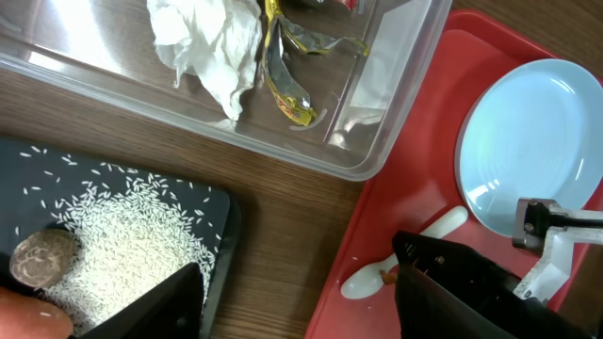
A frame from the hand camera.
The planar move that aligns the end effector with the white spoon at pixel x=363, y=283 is 3 in to the right and 7 in down.
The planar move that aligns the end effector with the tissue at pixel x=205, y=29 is 3 in to the left and 3 in up.
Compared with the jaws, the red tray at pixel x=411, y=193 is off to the right.
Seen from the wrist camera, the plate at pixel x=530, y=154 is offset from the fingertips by 10 in to the right.
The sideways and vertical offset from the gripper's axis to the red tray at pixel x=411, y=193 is 4 in to the right and 3 in down.
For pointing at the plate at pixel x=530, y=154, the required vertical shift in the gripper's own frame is down.
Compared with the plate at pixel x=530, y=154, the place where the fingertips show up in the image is lower.
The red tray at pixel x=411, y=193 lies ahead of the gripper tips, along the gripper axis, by 8 in.
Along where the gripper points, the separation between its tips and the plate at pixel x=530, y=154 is 9 in.
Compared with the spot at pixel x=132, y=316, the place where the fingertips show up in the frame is higher.
